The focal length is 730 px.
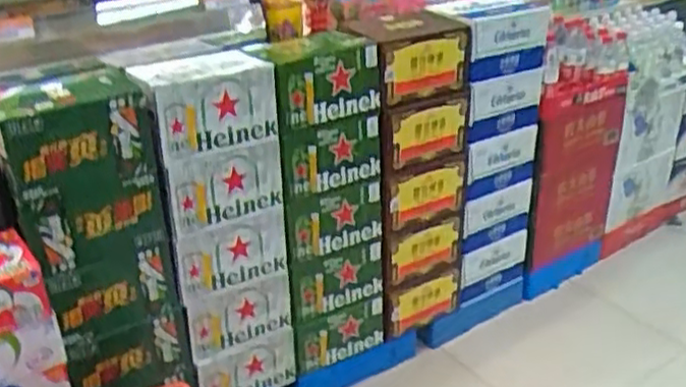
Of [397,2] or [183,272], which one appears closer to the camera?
[183,272]

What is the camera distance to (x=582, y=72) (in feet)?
8.011

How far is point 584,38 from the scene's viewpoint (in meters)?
2.474

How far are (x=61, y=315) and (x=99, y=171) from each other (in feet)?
1.089

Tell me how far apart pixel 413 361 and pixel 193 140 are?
1.007m

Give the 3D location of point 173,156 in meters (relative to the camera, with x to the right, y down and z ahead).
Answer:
(-0.377, -0.083, 1.636)

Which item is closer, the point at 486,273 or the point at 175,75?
the point at 175,75

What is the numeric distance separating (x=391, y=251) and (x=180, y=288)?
2.024 feet

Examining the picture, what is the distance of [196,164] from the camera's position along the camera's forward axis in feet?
5.475

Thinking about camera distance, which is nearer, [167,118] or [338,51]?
[167,118]

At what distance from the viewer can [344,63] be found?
1.819 meters

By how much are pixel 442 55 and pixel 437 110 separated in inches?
6.03

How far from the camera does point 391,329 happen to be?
7.213 ft

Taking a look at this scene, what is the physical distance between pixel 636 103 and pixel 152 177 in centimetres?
183.9

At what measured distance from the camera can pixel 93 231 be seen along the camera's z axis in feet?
5.190

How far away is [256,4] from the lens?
201.1cm

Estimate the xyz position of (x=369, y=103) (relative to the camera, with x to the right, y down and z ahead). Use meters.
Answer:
(0.069, -0.232, 1.891)

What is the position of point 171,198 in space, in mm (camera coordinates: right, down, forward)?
(-387, 10, 1656)

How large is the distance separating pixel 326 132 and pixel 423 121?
12.62 inches

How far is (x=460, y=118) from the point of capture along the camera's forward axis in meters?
2.074

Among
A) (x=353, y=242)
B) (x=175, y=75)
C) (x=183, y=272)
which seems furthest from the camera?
(x=353, y=242)

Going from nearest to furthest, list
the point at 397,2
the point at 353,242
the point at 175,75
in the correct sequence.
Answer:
the point at 175,75
the point at 353,242
the point at 397,2

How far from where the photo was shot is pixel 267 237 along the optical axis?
1857mm
